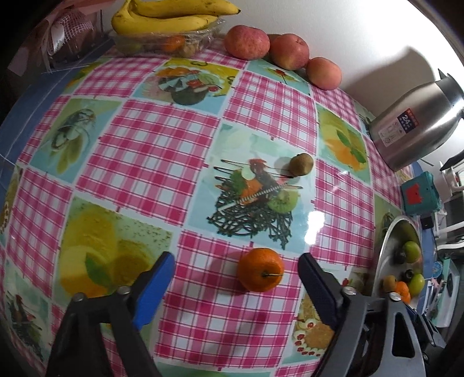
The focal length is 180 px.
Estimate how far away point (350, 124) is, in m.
0.262
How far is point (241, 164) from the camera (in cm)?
17.9
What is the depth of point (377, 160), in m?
0.258
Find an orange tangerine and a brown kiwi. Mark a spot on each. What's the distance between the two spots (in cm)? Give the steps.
Orange tangerine: pixel (260, 270), depth ≈ 12.7 cm
Brown kiwi: pixel (302, 164), depth ≈ 17.3 cm
Gap in the image plane ≈ 10.4 cm
Depth gap = 17.3 - 12.7 = 4.6 cm
Straight-line distance = √(gap in the image plane² + depth gap²) = √(10.4² + 4.6²) = 11.4 cm
